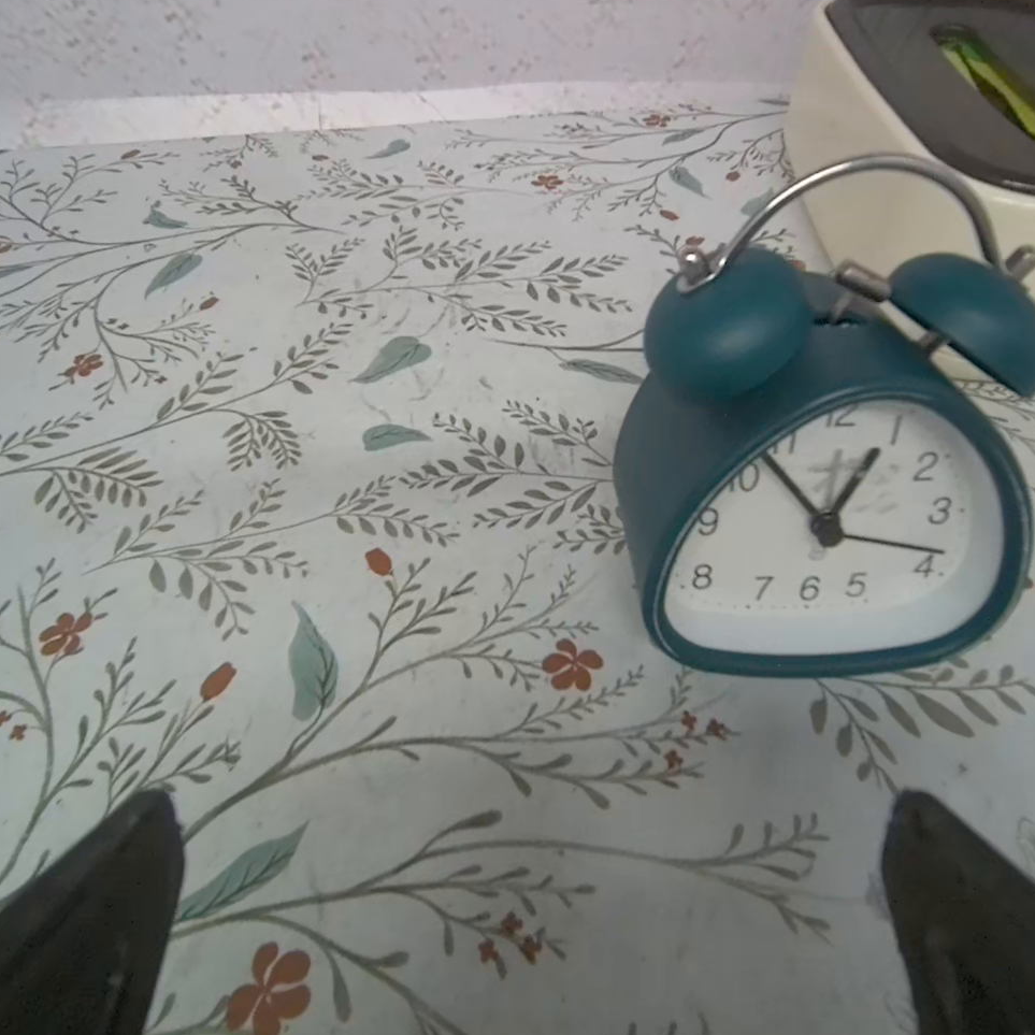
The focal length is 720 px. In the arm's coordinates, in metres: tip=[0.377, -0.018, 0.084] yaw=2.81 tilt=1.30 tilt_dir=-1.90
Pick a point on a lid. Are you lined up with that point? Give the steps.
Lid: at (1026, 101)
Going straight down, the gripper lands at: (547, 990)
Gap right in the image ~ 0.188 m
Gap up in the image ~ 0.250 m
Image right, in the arm's axes = (cos(yaw), sin(yaw)) = (cos(2.81), sin(2.81)) = (-0.946, 0.326)
Image up, in the arm's axes = (-sin(yaw), cos(yaw)) = (-0.326, -0.946)
Move = gap right * image right + gap up * image up = 0.188 * (-0.946, 0.326) + 0.250 * (-0.326, -0.946) = (-0.259, -0.175) m
New position = tip + move = (0.377, -0.018) + (-0.259, -0.175) = (0.118, -0.193) m
Distance to move = sqrt((-0.259)**2 + (-0.175)**2) = 0.313 m
Lined up (within 0.02 m)? 0.313 >= 0.02, so no
